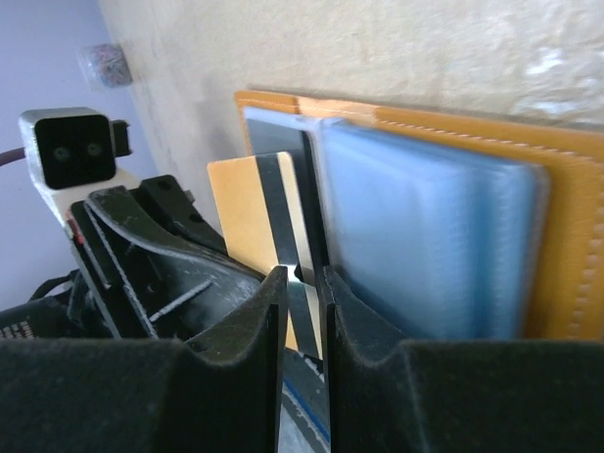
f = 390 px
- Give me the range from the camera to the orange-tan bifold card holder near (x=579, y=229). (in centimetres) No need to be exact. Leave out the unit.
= 6
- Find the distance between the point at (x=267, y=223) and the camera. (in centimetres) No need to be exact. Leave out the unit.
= 15
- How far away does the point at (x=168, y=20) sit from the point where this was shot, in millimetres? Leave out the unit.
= 256
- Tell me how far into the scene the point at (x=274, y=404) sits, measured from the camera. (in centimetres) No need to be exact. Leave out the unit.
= 9
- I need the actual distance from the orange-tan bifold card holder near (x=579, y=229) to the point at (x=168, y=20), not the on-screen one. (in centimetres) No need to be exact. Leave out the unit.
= 27
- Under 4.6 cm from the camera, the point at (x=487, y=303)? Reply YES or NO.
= NO.
